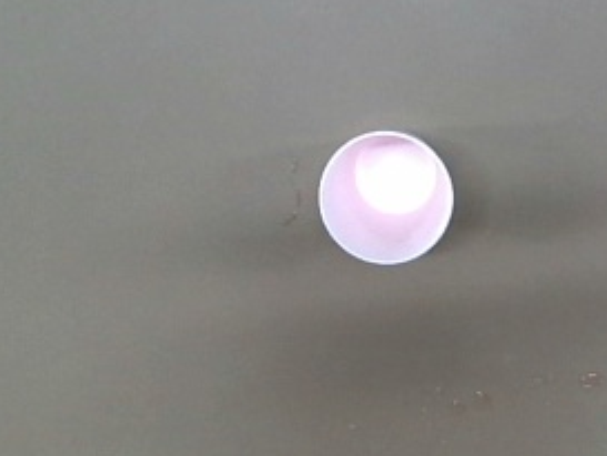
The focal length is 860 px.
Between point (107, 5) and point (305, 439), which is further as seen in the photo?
point (305, 439)

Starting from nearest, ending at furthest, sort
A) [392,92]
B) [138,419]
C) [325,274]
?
[392,92] < [325,274] < [138,419]

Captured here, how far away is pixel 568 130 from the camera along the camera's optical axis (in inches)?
21.13

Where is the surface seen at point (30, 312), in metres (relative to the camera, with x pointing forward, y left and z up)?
(0.627, 0.185, -0.057)

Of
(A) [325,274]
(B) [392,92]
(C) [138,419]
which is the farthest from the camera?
(C) [138,419]

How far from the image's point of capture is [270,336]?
1.980ft

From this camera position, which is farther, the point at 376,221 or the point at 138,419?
the point at 138,419

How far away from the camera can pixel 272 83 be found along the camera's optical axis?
0.561 meters

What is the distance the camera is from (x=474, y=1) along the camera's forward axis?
52.6 centimetres

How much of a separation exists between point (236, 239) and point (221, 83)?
104mm

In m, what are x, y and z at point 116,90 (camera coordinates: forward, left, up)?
(0.578, 0.120, 0.091)

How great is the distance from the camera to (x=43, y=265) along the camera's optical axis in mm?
617

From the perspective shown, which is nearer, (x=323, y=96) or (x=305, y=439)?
(x=323, y=96)

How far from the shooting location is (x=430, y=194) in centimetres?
55.0

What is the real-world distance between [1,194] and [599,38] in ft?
1.339

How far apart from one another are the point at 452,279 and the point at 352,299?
0.226 ft

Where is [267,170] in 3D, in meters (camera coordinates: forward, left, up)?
(0.575, 0.022, 0.039)

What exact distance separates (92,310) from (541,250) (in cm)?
30.8

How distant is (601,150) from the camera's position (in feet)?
1.759

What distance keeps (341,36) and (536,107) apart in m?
0.133

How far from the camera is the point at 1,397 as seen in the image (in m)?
0.647

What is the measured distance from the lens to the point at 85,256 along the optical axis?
61.0 cm

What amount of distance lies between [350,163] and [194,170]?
10.5cm
